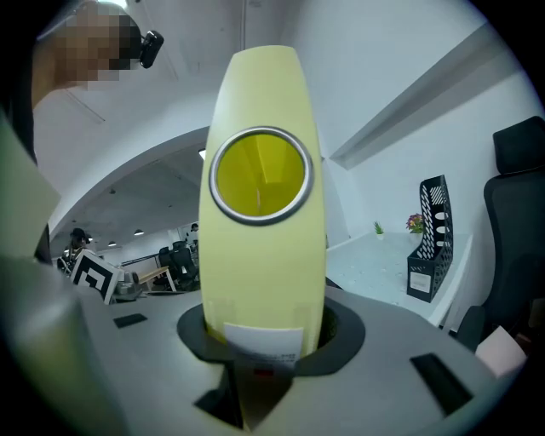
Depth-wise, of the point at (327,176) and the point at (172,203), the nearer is the point at (327,176).
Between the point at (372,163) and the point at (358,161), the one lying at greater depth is the point at (358,161).
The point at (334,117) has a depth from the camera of 32 inches.
